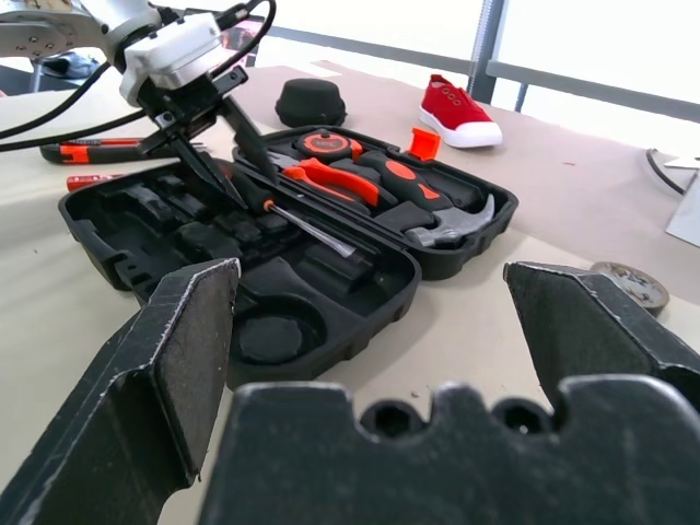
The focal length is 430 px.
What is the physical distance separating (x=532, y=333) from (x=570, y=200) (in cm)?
39.6

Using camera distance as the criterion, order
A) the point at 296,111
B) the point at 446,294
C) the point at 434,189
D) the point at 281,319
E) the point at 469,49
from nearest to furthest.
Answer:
the point at 281,319 → the point at 446,294 → the point at 434,189 → the point at 296,111 → the point at 469,49

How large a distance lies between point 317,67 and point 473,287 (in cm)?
73.2

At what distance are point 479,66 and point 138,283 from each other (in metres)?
0.868

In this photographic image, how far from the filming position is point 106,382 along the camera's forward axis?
5.7 cm

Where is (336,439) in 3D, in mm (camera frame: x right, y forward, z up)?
(-1, 44, -19)

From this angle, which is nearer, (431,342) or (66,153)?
(431,342)

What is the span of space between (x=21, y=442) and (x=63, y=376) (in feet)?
0.118

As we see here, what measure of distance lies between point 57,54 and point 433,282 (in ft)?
1.036

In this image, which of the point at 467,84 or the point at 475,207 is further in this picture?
the point at 467,84

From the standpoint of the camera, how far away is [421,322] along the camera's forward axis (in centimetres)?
26.4

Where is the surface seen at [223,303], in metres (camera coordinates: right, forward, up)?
(-0.026, 0.092, -0.010)

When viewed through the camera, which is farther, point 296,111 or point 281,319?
point 296,111

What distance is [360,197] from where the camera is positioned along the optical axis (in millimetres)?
365

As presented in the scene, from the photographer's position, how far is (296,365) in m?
0.200

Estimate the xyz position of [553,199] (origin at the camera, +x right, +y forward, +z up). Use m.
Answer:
(0.209, 0.433, 0.060)

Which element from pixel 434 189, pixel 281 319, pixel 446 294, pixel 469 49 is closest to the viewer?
pixel 281 319

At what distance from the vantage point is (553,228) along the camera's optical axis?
38.3 centimetres

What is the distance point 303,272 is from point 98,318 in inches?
4.81

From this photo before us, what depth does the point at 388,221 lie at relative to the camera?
318mm

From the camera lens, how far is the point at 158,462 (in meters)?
0.063

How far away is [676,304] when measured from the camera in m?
0.295

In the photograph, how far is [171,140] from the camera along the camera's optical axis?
1.001 ft
